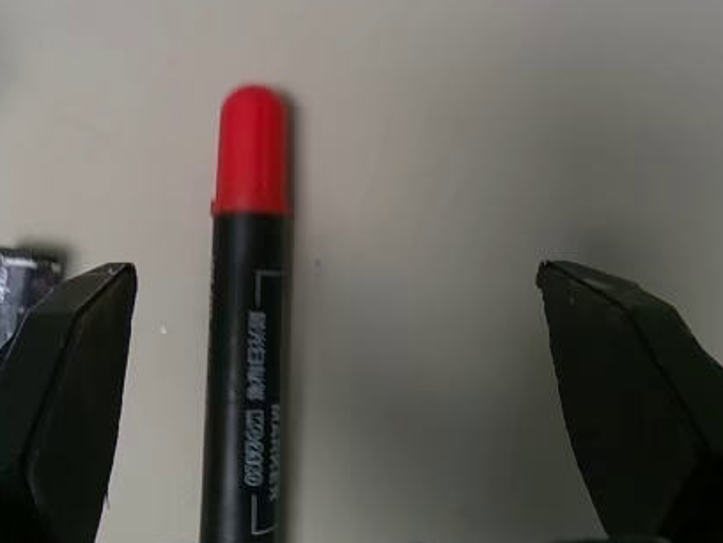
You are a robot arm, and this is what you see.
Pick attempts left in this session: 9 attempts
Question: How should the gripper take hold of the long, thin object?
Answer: Close gently across its narrow body

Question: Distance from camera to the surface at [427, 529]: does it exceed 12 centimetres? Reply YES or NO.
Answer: YES.

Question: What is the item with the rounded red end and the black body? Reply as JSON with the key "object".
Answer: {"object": "marker"}

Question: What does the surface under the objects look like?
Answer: Plain, smooth and pale grey

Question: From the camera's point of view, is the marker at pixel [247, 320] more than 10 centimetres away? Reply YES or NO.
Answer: YES.

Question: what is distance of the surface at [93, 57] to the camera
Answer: 18 centimetres.

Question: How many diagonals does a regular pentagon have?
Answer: A regular pentagon has five diagonals.

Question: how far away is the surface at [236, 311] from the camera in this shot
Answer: 16 centimetres.

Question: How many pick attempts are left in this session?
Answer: There are 9 attempts left in this session.

